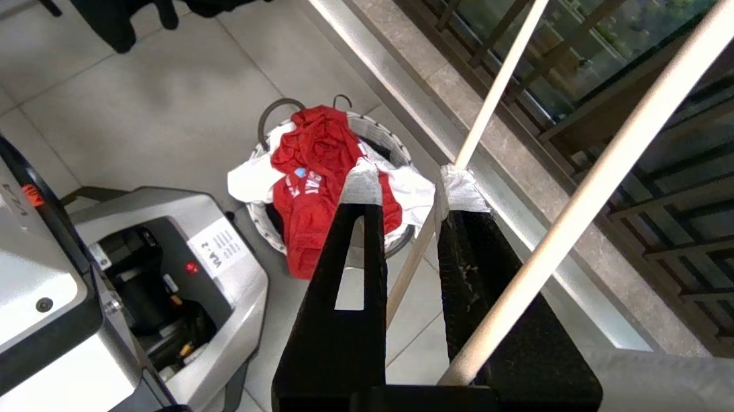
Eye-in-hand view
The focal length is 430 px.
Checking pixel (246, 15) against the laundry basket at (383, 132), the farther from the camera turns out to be pixel (246, 15).
